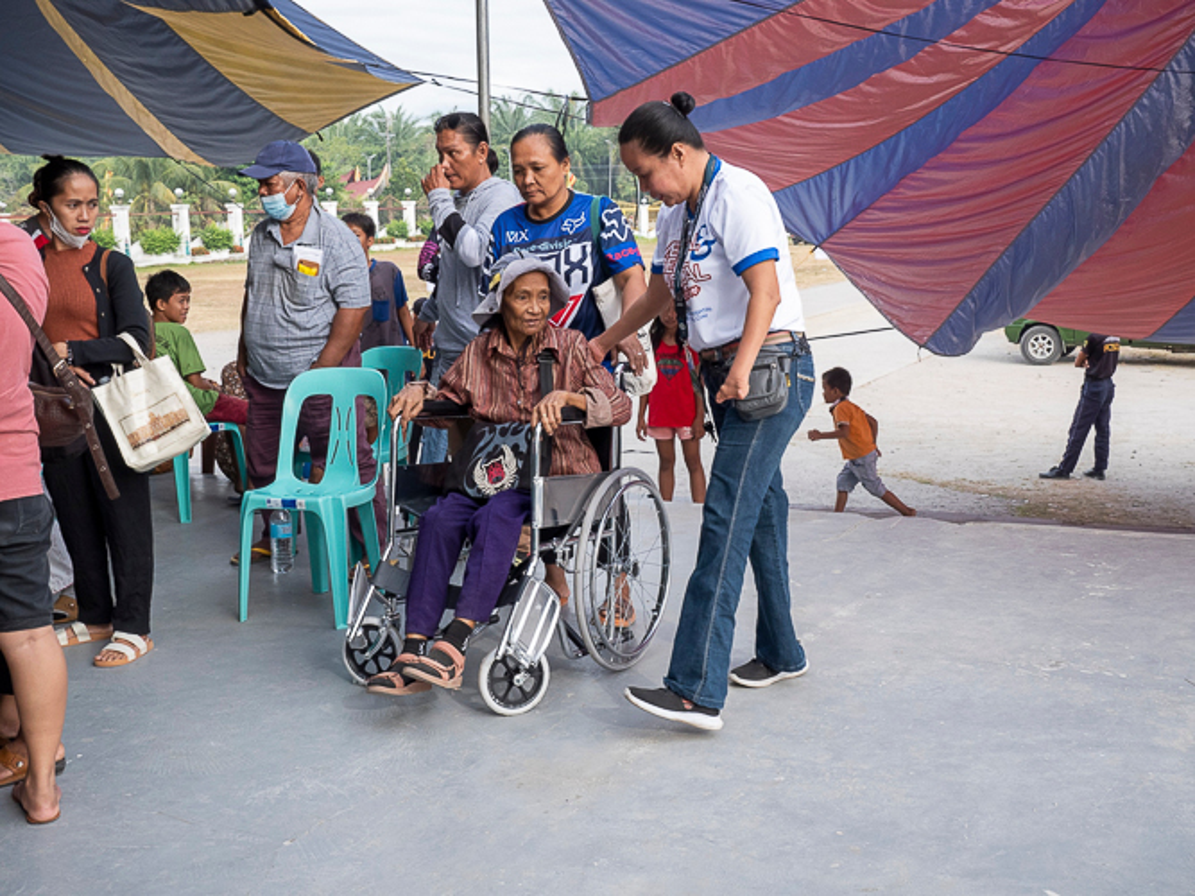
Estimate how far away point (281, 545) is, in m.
4.793
